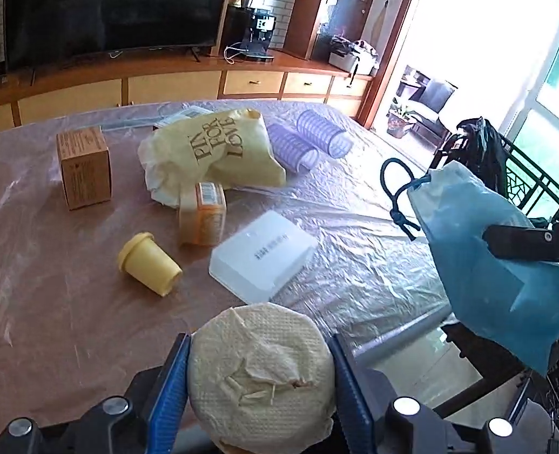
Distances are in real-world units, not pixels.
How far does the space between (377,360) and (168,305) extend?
0.150 meters

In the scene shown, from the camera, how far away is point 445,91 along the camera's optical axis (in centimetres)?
303.1

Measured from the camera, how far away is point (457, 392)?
3.613 feet

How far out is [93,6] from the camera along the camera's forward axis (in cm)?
121.3

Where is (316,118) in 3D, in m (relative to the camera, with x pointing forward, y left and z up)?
(0.379, -0.045, 0.129)

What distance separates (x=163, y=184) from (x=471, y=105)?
3.157 m

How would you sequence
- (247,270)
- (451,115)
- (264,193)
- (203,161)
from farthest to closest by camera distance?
(451,115) → (264,193) → (203,161) → (247,270)

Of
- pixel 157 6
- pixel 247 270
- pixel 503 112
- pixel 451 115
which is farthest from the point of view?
pixel 451 115

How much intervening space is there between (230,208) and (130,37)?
5.663 ft

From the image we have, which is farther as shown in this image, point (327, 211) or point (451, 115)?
point (451, 115)

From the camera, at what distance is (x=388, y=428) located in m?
0.067

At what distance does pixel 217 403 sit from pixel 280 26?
278.9cm

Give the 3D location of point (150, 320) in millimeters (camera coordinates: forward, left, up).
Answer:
(206, 87, -62)

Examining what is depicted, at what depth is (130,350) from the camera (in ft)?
0.611

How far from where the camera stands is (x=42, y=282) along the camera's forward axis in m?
0.200

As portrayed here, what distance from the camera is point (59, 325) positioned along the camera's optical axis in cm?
18.1

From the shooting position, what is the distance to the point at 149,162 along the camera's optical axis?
28.5cm

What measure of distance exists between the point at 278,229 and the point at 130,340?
144mm

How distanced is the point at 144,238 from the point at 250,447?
0.572 feet

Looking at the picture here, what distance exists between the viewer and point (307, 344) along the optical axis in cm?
9.9

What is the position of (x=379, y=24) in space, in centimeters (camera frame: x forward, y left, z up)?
(231.0, -84.2, 170.7)

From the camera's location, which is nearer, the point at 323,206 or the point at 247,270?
the point at 247,270
